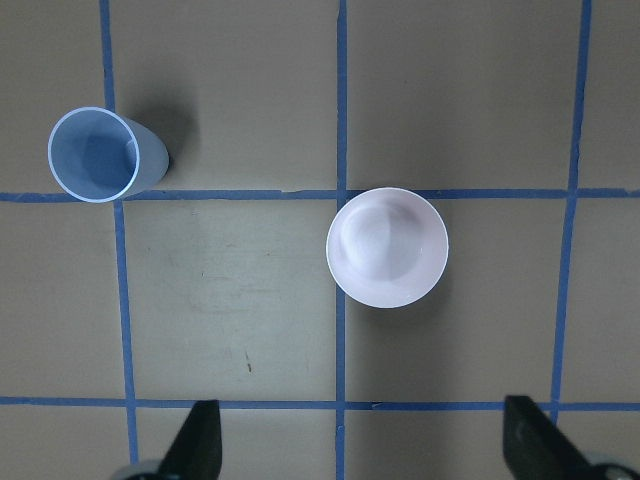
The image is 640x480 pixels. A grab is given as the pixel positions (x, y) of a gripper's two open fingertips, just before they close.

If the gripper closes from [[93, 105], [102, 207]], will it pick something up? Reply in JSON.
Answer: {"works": true}

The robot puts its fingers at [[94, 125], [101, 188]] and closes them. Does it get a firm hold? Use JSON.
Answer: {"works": false, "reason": "too_narrow"}

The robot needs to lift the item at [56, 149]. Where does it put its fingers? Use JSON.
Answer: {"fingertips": [[108, 104], [109, 206]]}

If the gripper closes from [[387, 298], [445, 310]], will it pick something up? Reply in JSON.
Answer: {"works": false, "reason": "finger_hits_object"}

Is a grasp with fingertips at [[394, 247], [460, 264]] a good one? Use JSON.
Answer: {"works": true}

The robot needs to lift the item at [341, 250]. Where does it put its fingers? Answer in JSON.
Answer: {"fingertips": [[402, 232], [442, 206]]}

